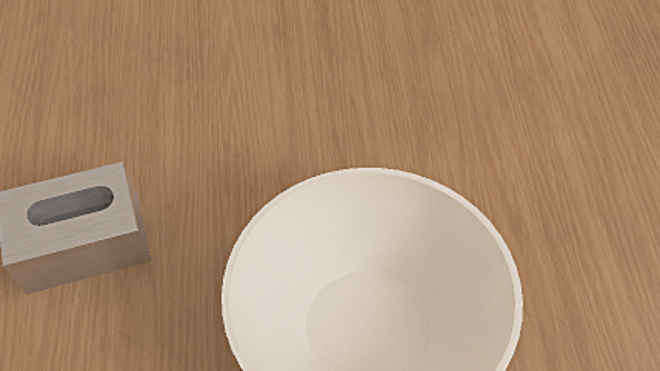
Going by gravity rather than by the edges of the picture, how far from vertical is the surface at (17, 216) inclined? Approx. 90 degrees.
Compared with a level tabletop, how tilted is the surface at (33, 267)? Approx. 90 degrees.
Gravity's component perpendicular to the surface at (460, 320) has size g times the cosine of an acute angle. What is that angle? Approx. 39 degrees.
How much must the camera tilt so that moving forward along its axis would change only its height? Approx. 34 degrees.
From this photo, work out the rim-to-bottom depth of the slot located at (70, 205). Approx. 16mm.
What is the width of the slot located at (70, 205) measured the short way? Approx. 15mm.
